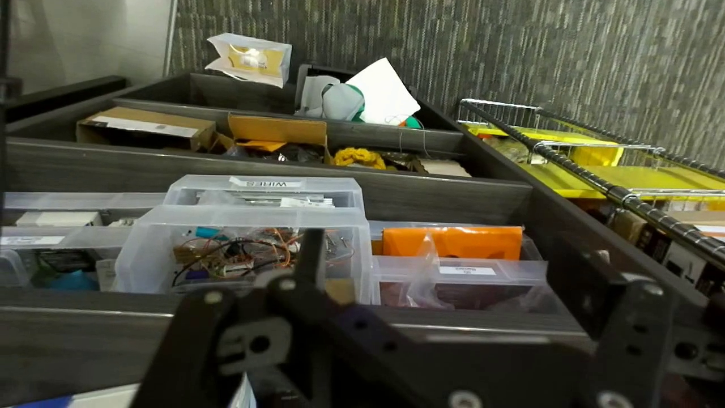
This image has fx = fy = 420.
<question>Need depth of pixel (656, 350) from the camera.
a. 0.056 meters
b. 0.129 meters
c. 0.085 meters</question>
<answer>c</answer>
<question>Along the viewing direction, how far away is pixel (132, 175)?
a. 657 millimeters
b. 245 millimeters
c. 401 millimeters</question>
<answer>a</answer>
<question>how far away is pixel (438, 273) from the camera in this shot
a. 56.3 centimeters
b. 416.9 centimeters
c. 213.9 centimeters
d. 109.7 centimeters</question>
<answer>a</answer>
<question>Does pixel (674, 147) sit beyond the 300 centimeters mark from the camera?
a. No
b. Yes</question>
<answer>a</answer>
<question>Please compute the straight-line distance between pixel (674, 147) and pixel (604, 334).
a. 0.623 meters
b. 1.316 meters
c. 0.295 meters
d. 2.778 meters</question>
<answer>d</answer>
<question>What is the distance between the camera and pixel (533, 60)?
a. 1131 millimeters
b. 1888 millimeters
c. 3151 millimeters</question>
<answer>b</answer>
